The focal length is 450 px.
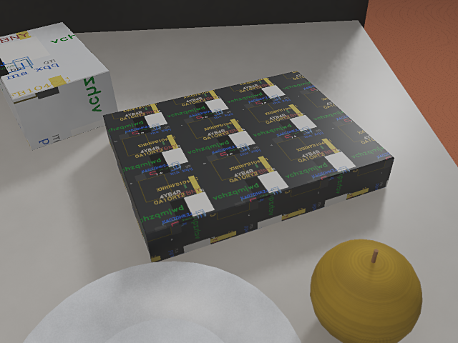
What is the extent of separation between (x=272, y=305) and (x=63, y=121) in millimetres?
299

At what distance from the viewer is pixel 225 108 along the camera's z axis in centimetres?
46.1

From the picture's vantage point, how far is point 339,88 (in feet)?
1.82

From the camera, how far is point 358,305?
10.36 inches

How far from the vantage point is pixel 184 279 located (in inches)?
12.96

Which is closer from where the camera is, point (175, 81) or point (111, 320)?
point (111, 320)

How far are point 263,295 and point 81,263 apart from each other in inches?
5.85

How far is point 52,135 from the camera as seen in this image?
477 mm

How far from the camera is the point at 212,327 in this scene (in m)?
0.31

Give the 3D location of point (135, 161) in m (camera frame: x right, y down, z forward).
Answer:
(-0.082, -0.009, 0.399)

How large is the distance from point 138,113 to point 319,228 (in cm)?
21.3

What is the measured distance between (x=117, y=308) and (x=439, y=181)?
0.30 metres

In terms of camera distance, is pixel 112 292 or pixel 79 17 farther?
pixel 79 17

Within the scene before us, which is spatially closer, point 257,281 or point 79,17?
point 257,281

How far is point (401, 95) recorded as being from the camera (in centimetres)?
53.8

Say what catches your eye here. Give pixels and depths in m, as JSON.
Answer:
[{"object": "box", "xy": [239, 161], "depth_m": 0.395}]

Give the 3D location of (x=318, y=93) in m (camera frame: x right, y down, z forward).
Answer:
(0.095, -0.082, 0.478)

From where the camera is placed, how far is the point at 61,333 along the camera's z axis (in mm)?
300
